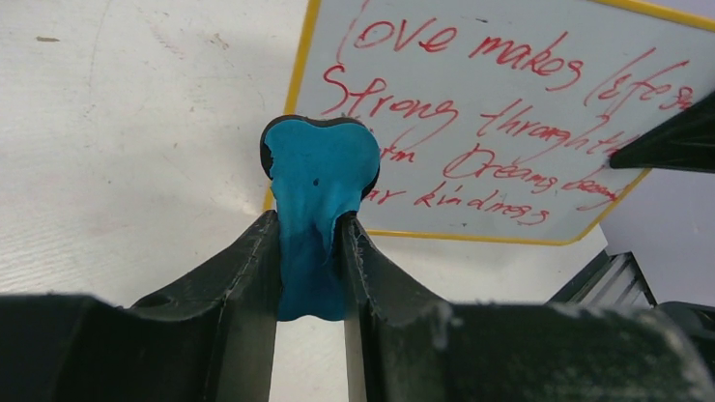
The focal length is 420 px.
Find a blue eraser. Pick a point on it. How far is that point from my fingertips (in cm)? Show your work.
Where the fingertips would meet: at (310, 222), depth: about 14.9 cm
Blue eraser: at (319, 165), depth: about 13.1 cm
Ahead = object depth - fingertip depth = 13.1 - 14.9 = -1.8 cm
Right of the fingertips: about 0.3 cm
Down from the fingertips: about -2.0 cm
Distance = sqrt(ahead^2 + right^2 + down^2) = sqrt((-1.8)^2 + 0.3^2 + (-2.0)^2) = 2.7 cm
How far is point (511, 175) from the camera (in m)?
0.328
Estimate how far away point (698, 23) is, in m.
0.251
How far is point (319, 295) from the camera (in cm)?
14.1
